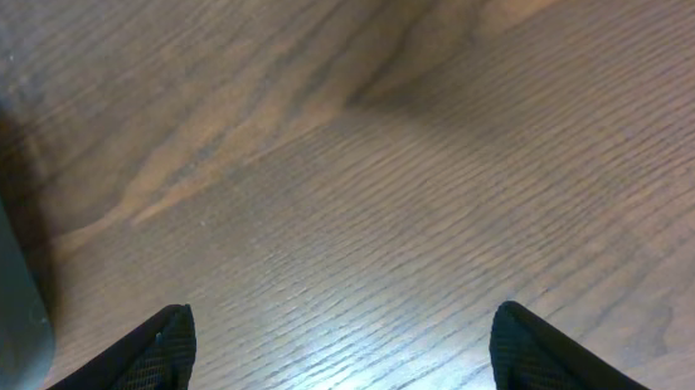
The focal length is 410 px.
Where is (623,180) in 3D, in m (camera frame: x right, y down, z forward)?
(0.137, -0.007, 0.202)

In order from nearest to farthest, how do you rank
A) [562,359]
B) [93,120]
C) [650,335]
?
1. [562,359]
2. [650,335]
3. [93,120]

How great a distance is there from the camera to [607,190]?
203 mm

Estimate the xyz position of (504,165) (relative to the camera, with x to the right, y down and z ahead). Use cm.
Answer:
(8.1, -1.5, 21.1)

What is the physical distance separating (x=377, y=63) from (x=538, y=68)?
0.08 m

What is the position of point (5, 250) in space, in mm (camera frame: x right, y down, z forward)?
(-202, 33, 237)

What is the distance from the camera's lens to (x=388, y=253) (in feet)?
0.72

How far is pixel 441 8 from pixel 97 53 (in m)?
0.21

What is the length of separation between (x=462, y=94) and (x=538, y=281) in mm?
103

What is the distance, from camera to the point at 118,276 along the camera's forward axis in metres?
0.24

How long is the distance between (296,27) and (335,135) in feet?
0.22

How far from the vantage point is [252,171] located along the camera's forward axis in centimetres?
23.0

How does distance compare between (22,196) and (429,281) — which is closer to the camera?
(429,281)

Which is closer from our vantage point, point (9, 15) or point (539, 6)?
point (539, 6)

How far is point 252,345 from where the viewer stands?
0.23 meters

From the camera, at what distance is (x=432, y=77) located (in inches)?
8.52

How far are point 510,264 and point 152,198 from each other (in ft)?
0.67

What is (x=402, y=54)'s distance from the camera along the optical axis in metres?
0.22

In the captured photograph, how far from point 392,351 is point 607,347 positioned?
0.11 metres

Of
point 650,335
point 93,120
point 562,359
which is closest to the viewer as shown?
point 562,359

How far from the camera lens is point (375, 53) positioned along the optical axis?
8.70 inches

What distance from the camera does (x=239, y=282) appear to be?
0.23m

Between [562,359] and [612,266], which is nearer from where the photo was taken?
[562,359]
